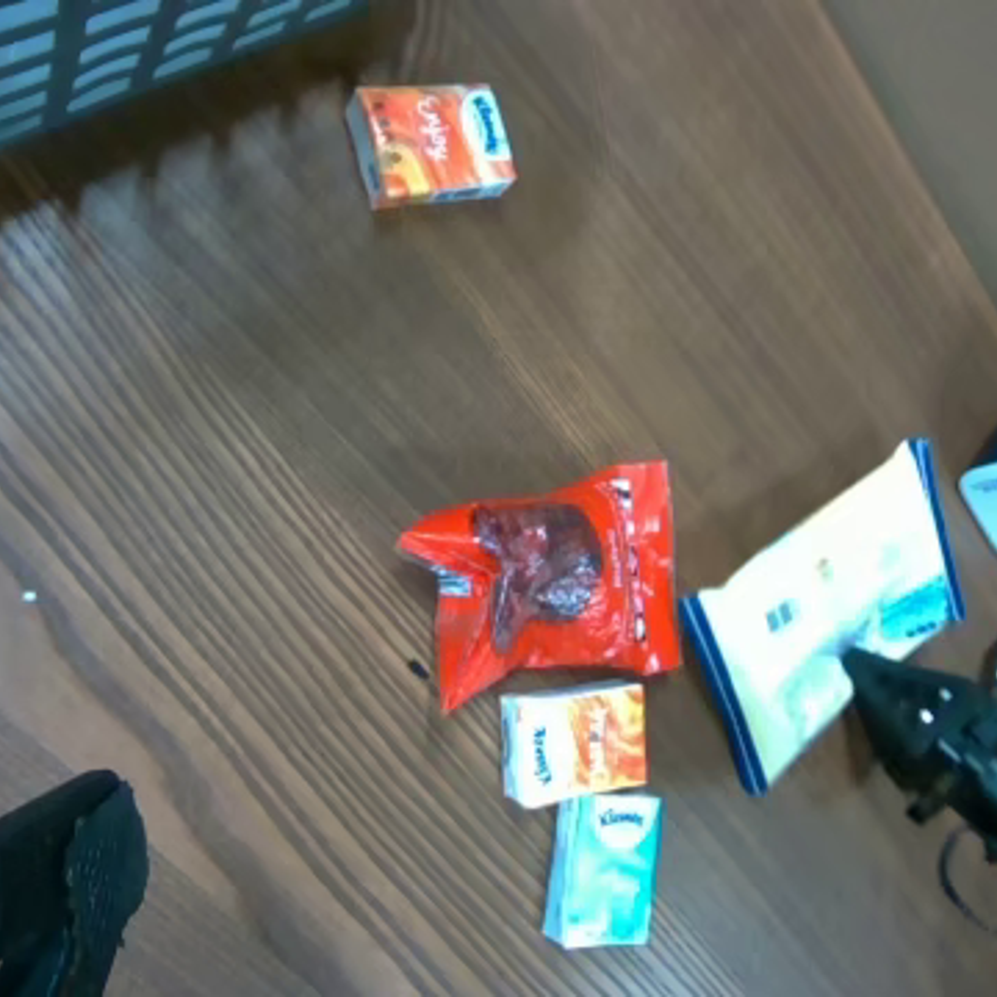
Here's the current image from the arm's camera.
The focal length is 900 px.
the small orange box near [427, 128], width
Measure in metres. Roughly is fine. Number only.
0.08
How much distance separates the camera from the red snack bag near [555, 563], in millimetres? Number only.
426
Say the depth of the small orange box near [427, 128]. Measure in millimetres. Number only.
436
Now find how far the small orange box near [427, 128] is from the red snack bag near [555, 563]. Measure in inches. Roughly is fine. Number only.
9
